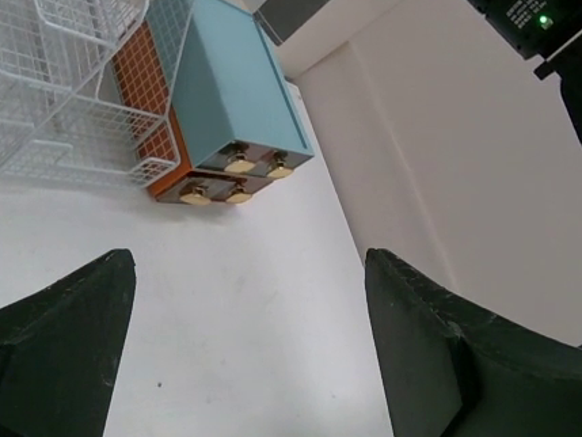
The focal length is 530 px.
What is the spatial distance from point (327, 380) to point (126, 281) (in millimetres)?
658

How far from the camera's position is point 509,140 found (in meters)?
0.88

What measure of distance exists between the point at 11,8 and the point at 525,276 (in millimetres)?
813

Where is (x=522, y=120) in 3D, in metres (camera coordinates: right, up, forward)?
(0.376, 0.160, 0.870)

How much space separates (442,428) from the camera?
0.09m

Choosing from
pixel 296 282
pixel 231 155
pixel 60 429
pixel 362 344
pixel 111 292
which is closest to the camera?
pixel 60 429

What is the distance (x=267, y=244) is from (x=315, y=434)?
10.49 inches

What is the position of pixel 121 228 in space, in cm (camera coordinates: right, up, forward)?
(-18.9, -1.1, 58.5)

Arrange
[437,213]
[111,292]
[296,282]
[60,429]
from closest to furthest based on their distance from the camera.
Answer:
[60,429] → [111,292] → [296,282] → [437,213]

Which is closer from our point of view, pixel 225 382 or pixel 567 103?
pixel 567 103

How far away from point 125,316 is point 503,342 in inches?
3.83

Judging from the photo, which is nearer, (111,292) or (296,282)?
(111,292)

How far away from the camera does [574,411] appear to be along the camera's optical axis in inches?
2.01

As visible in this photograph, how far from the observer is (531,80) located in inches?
34.17

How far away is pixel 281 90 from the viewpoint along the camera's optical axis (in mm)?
710

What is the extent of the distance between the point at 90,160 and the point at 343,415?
0.48m

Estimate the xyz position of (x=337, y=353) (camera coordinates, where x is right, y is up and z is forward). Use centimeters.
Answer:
(6.8, -20.2, 80.7)

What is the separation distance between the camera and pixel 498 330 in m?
0.09

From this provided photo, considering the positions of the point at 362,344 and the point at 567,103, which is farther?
the point at 362,344

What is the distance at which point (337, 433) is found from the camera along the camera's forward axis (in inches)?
28.45

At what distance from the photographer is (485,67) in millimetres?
913

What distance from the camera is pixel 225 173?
643mm

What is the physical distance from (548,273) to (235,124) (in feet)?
1.82
